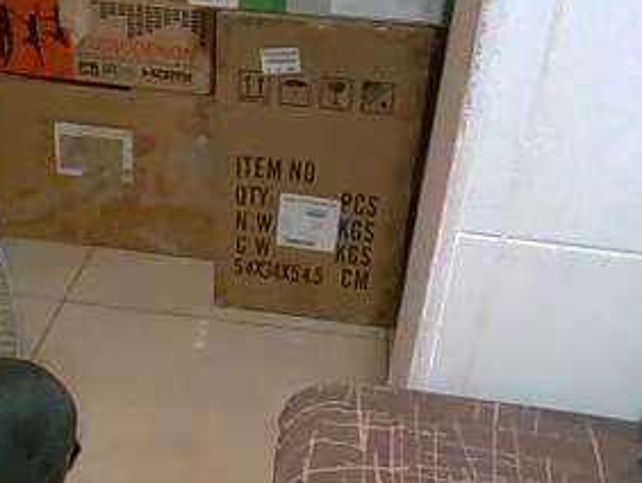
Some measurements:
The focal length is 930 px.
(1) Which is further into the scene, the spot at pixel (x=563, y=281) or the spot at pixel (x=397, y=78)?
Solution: the spot at pixel (x=397, y=78)
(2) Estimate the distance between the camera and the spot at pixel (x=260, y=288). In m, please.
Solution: roughly 1.37 m
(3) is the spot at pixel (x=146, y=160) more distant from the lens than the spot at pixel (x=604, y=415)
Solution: yes
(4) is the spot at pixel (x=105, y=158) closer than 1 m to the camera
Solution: no
